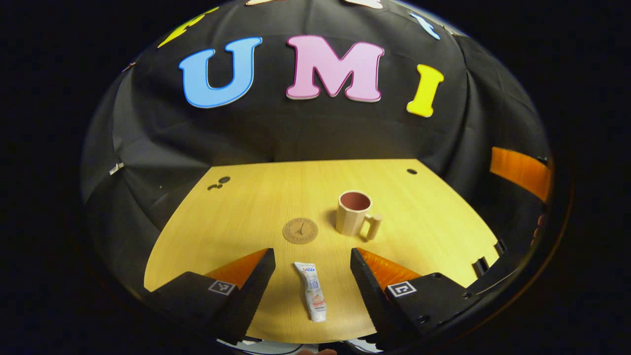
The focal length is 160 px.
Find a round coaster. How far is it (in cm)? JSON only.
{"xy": [301, 228], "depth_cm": 38.3}
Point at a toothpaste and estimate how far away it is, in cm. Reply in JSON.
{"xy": [314, 295], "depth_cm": 21.9}
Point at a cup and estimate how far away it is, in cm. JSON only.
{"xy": [353, 201], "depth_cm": 38.3}
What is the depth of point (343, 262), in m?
0.30
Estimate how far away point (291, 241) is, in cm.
34.7
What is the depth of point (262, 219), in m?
0.41
